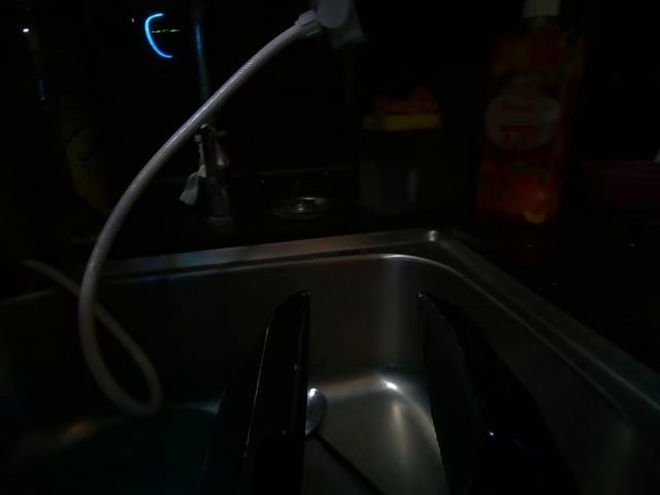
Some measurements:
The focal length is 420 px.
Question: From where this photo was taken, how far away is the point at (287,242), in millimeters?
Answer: Around 496 mm.

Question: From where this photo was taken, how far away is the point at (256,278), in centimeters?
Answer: About 47.4 cm from the camera.

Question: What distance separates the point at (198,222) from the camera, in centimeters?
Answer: Around 52.1 cm.

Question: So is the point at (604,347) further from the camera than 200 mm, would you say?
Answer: Yes.

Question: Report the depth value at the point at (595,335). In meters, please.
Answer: The depth is 0.291 m.

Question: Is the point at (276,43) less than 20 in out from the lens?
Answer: Yes.

